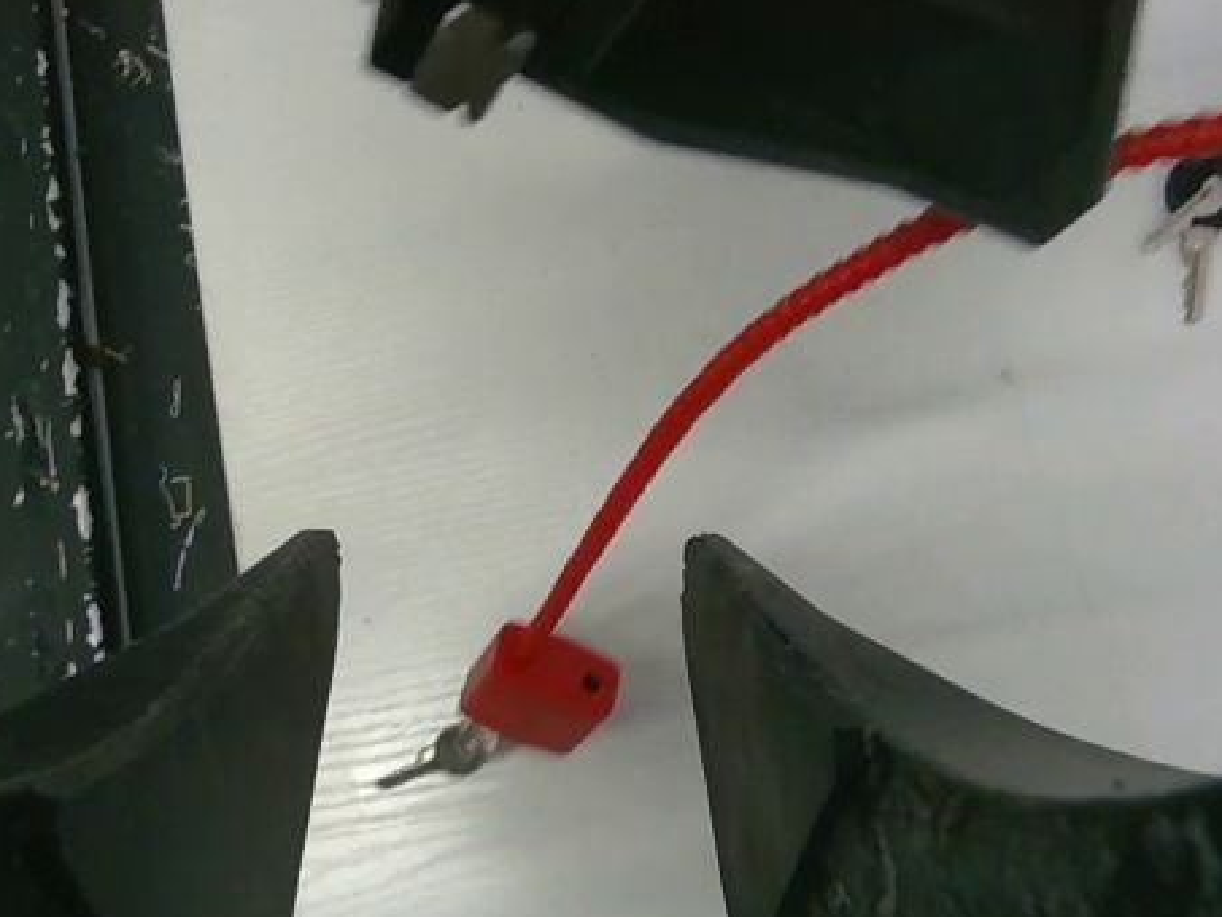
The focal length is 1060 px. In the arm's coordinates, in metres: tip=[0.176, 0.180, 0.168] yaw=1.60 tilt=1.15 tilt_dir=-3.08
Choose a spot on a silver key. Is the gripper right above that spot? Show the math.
Silver key: pixel (435, 759)
Where the gripper would land: (548, 635)
Offset right in the image ≈ -0.034 m
Offset up in the image ≈ -0.031 m
Image right, in the arm's axes = (cos(yaw), sin(yaw)) = (cos(1.60), sin(1.60)) = (-0.029, 1.000)
Image up, in the arm's axes = (-sin(yaw), cos(yaw)) = (-1.000, -0.029)
Move = offset right × image right + offset up × image up = -0.034 × (-0.029, 1.000) + (-0.031) × (-1.000, -0.029) = (0.032, -0.033) m
New position = tip + move = (0.176, 0.180) + (0.032, -0.033) = (0.208, 0.147) m
Distance to move = √(0.032² + (-0.033)²) = 0.046 m
Lined up (within 0.02 m)? 0.046 ≥ 0.02, so no
